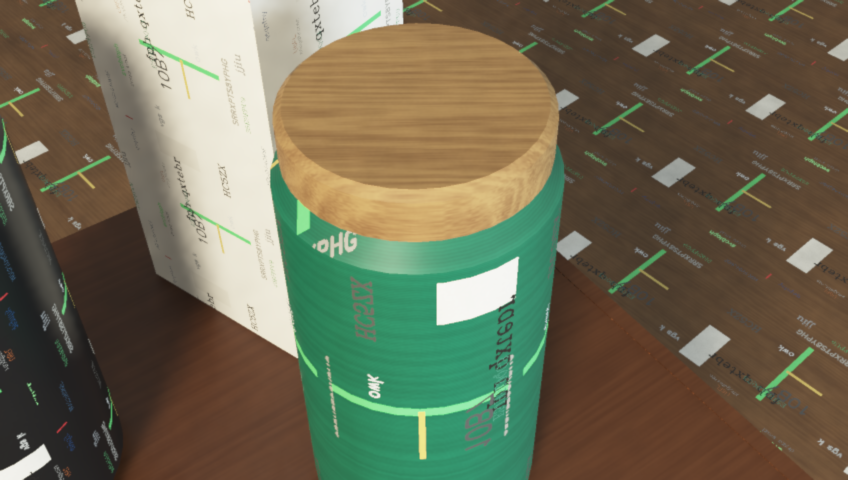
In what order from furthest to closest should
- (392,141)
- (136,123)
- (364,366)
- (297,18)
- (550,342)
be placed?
(550,342) → (136,123) → (297,18) → (364,366) → (392,141)

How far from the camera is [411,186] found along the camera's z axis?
203mm

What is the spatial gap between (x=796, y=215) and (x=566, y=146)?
0.26m

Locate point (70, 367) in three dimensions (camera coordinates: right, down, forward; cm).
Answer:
(-9.8, 3.5, 27.8)

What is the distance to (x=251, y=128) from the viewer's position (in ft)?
0.93

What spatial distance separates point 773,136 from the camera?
46.50 inches

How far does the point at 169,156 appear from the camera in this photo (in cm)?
32.2

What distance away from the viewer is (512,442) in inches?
10.92

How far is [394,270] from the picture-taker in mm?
213

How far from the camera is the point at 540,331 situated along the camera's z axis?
10.07 inches

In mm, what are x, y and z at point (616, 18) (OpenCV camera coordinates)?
(260, -299, 1360)

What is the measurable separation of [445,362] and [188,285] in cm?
16.6

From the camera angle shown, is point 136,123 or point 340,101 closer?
point 340,101

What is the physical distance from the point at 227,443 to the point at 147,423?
0.03 m

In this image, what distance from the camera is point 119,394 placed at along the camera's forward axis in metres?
0.35

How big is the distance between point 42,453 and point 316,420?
0.249 ft

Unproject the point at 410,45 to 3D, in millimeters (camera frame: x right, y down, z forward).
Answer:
(-3, -46, 237)

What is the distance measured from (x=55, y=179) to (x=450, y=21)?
55.1cm

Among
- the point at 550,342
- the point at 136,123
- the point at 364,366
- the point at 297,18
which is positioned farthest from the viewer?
the point at 550,342

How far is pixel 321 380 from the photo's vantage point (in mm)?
257

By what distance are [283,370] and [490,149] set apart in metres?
0.17

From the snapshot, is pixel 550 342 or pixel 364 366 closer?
pixel 364 366
